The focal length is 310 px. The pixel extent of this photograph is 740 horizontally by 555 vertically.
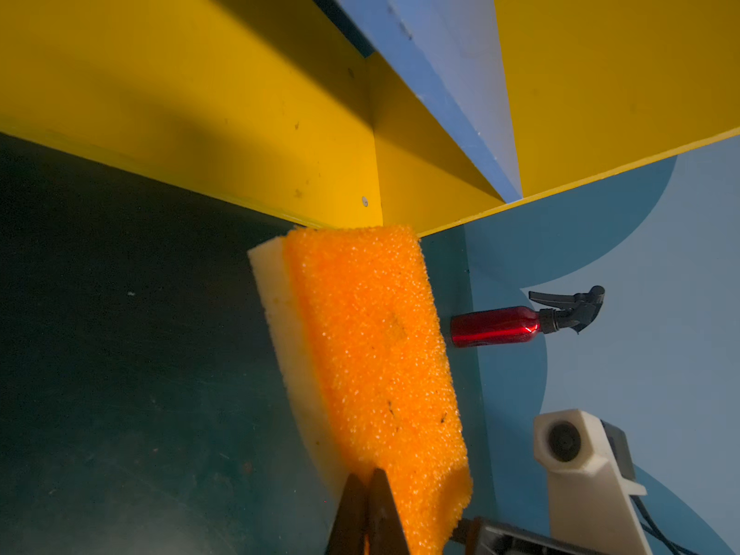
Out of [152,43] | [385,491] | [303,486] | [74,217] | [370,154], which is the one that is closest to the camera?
[385,491]

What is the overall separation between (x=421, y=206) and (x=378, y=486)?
0.25 meters

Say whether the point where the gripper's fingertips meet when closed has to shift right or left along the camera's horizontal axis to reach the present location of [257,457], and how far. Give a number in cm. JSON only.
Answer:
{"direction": "left", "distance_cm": 6.7}

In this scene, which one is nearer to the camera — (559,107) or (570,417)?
(570,417)

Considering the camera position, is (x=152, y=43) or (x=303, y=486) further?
(x=303, y=486)

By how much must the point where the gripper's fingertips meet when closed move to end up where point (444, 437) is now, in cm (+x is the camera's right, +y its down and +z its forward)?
(3.1, -0.1, 2.5)

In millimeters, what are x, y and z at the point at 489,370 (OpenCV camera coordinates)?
(211, 157, 545)

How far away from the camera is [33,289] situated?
4.80 inches

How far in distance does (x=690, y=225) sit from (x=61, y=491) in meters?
0.69

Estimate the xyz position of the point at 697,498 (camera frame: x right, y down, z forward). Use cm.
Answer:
(45.2, 28.4, 41.3)

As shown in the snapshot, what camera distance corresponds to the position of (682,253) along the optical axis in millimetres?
458

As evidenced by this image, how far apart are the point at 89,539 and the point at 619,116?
35.7 centimetres

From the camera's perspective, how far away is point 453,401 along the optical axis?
0.12 metres

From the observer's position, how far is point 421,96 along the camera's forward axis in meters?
0.13

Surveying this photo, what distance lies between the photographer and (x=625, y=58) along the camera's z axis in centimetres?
21.8

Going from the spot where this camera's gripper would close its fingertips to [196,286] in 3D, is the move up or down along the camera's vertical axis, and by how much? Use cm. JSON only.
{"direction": "up", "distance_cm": 5.3}

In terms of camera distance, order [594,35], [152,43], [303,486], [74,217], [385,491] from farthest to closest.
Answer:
[594,35], [303,486], [152,43], [74,217], [385,491]

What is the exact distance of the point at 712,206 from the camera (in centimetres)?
44.5

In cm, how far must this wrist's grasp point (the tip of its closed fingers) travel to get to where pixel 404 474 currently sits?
1.5

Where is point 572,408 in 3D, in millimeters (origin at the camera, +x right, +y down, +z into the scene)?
(330, 201, 498)

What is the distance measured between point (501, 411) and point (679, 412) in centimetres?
23.5

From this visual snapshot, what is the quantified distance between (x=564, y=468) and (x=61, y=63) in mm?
305

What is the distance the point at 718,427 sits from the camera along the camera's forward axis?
413mm

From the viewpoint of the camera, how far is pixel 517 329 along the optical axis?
41.5 centimetres

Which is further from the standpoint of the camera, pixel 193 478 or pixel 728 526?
pixel 728 526

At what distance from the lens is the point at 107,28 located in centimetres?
15.2

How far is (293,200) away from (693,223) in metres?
0.56
